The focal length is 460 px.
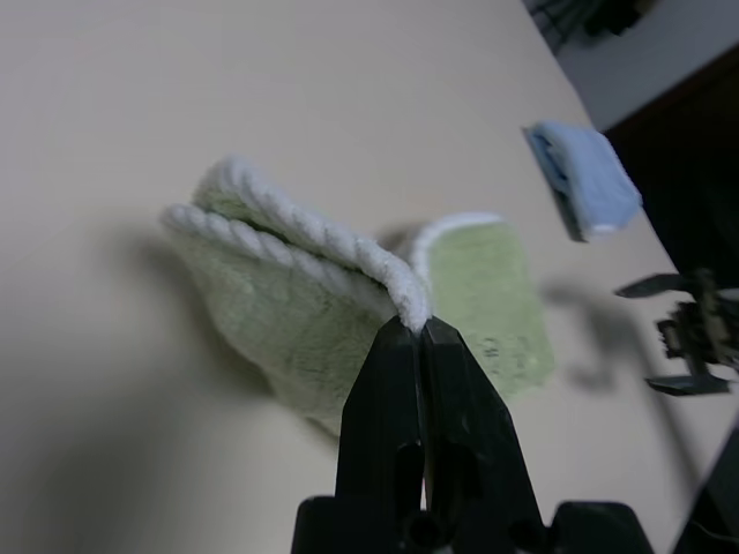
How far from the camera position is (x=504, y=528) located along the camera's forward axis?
2.41 inches

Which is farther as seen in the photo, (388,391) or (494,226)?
(494,226)

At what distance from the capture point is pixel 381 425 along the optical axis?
0.078m

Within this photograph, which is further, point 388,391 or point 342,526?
point 388,391

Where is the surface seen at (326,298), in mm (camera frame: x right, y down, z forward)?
(-13, 5, 137)

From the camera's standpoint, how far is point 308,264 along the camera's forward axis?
13.4cm

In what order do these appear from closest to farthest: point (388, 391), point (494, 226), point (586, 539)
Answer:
point (586, 539)
point (388, 391)
point (494, 226)

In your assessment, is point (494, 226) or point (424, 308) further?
point (494, 226)

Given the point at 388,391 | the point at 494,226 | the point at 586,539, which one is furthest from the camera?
the point at 494,226

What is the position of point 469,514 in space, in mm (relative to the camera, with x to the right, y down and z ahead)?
(14, 32, 63)

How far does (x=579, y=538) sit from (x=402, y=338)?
0.052m

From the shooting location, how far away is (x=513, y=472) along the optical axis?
70 mm

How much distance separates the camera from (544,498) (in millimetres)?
351

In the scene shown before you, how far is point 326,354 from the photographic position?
0.153 metres

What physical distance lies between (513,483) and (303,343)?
9.6cm

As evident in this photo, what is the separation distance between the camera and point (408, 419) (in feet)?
0.260

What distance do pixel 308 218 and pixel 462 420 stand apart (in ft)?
0.240

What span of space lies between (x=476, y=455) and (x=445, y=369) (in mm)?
21

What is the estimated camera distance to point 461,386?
0.284ft

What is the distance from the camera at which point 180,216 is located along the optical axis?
0.141m

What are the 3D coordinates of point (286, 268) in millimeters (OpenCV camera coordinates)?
(-25, -4, 136)
